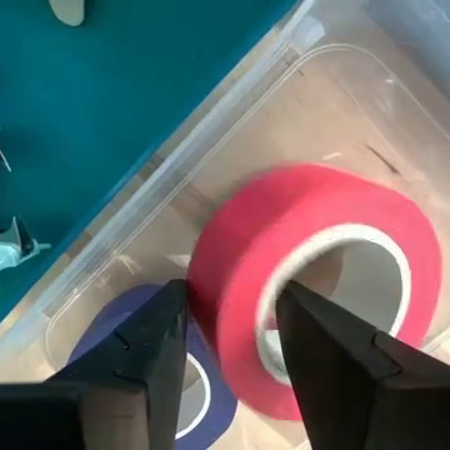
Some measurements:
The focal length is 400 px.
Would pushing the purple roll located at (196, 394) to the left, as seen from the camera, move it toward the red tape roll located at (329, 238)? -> No.
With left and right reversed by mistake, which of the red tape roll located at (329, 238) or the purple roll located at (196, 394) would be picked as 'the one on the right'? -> The purple roll.
